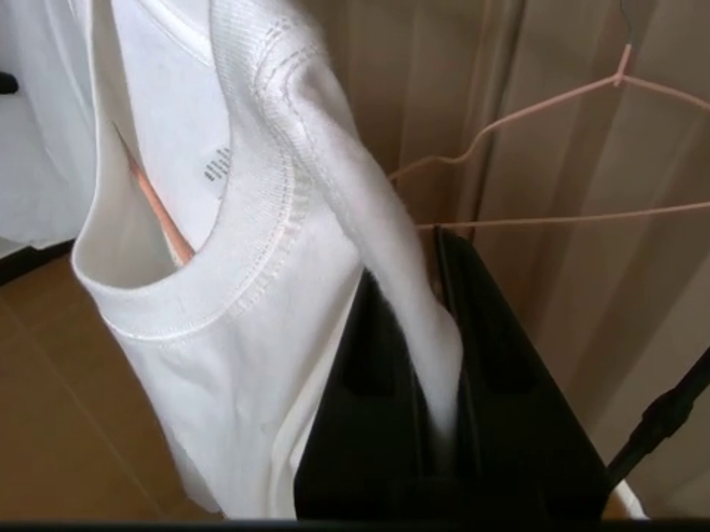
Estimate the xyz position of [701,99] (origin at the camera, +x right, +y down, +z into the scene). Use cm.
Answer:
(48.8, -23.4, 62.9)

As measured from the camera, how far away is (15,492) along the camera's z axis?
3.737 feet

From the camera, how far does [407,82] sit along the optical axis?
993 mm

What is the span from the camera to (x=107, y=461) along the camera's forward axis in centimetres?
121.3

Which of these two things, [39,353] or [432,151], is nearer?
[432,151]

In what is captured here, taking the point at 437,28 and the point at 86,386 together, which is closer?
the point at 437,28

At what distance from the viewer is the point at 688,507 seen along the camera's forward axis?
1.037 metres

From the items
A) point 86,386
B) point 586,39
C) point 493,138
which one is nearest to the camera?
point 586,39

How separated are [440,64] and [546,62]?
0.221 meters

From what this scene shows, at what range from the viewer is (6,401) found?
1.305 metres

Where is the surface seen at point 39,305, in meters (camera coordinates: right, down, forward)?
(-1.008, 0.126, 1.574)

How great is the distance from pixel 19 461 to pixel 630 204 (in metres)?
1.467

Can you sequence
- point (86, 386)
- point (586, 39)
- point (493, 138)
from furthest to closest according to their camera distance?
1. point (86, 386)
2. point (493, 138)
3. point (586, 39)

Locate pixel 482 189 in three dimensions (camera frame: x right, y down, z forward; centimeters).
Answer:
(27.1, -15.9, 98.4)

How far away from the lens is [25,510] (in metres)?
1.118

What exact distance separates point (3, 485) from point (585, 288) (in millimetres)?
1388

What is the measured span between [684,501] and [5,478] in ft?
5.242

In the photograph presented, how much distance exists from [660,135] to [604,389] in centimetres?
60.2

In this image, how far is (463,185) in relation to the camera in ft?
3.335

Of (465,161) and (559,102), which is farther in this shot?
(465,161)

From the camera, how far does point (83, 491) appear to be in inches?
45.43

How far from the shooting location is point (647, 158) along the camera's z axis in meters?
0.718

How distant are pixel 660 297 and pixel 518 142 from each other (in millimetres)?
384
